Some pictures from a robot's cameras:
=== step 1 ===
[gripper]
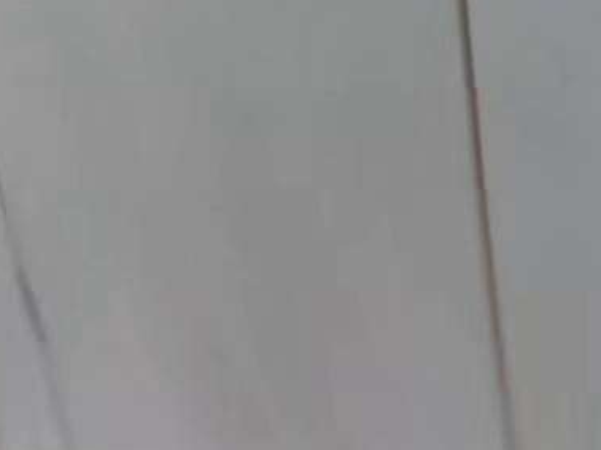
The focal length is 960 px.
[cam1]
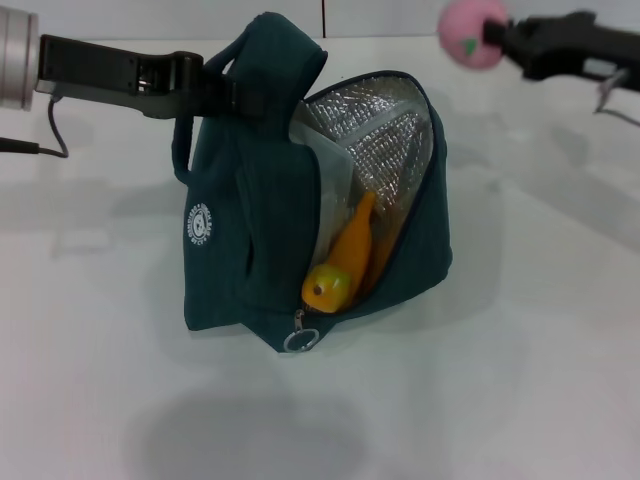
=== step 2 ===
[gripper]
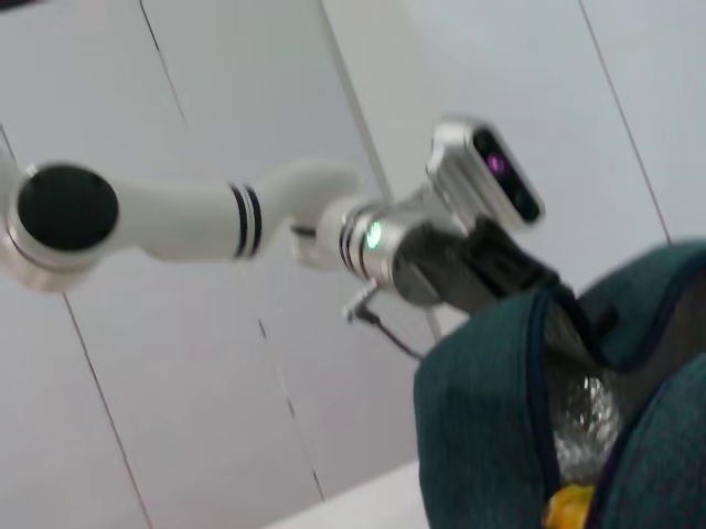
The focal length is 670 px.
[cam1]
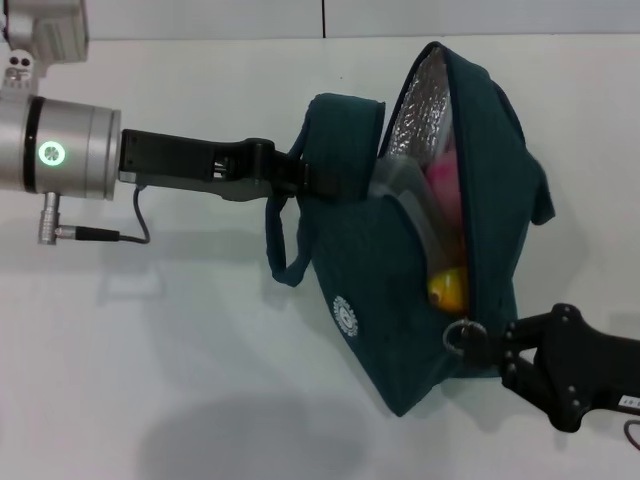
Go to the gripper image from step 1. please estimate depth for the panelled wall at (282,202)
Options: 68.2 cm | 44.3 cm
44.3 cm
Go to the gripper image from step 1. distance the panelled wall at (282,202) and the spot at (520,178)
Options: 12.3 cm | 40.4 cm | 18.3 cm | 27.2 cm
12.3 cm
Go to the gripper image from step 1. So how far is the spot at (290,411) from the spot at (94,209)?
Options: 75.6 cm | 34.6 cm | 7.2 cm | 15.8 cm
15.8 cm
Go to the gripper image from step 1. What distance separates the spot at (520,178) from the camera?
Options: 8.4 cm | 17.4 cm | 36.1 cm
36.1 cm
